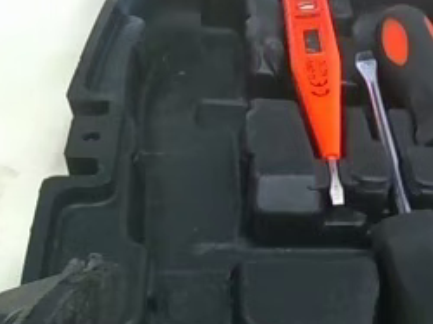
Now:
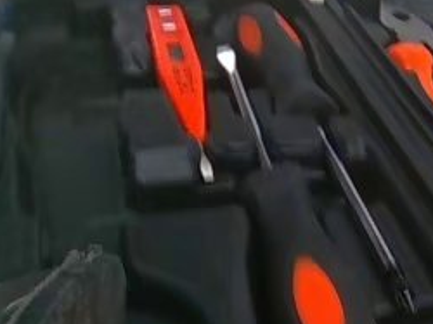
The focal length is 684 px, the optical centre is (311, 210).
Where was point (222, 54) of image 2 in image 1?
[362, 63]
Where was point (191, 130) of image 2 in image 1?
[321, 148]
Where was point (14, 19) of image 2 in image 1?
[145, 3]
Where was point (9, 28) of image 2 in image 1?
[139, 13]
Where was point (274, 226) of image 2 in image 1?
[408, 290]
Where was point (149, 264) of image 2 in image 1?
[263, 321]
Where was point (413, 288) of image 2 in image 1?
out of view
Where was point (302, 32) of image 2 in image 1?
out of view
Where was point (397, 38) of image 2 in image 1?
out of view
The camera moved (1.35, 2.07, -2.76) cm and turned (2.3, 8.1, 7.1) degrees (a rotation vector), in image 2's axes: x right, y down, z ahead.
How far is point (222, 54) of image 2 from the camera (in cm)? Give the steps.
Match in image 1: (362, 63)
Lens distortion: small
Corrected for the turn = (362, 63) rotated by (-2.3, -8.1, -7.1) degrees = (249, 92)
Parallax in y = 92 - 54 = 38 px
Pixels from centre = 92 - 210 = -118 px
Depth = (focal length × move down - pixels from centre × move ahead) / parallax = (684 × 2.07 - (-118) × (-2.76)) / 38 = (1415.88 - 325.68) / 38 = 1090.2 / 38 = 28.7 cm
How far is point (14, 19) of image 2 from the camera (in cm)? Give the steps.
Match in image 1: (145, 3)
Lens distortion: small
Corrected for the turn = (145, 3) rotated by (-2.3, -8.1, -7.1) degrees = (17, 52)
Parallax in y = 52 - 19 = 33 px
Pixels from centre = 52 - 210 = -158 px
Depth = (focal length × move down - pixels from centre × move ahead) / parallax = (684 × 2.07 - (-158) × (-2.76)) / 33 = (1415.88 - 436.08) / 33 = 979.8 / 33 = 29.7 cm
